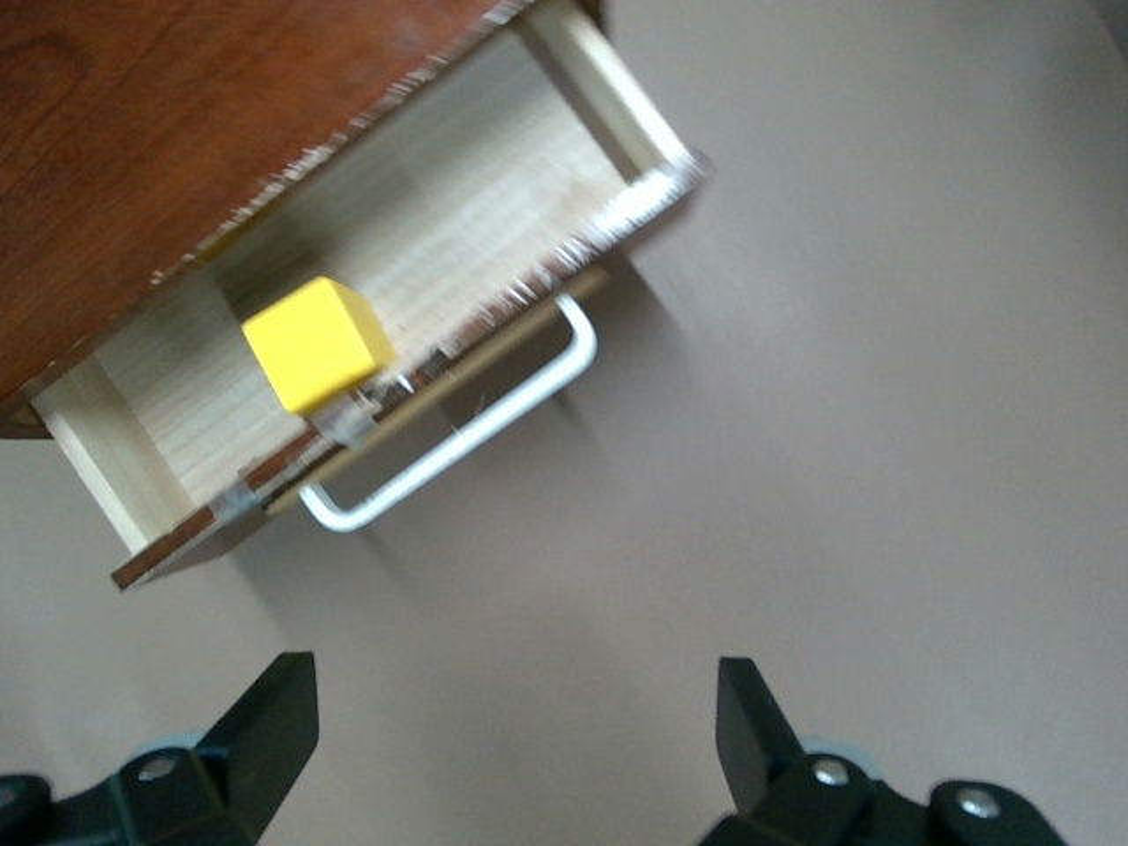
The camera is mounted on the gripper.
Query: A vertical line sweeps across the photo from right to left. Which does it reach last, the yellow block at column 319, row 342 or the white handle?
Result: The yellow block.
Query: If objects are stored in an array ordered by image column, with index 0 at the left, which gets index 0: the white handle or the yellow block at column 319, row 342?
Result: The yellow block.
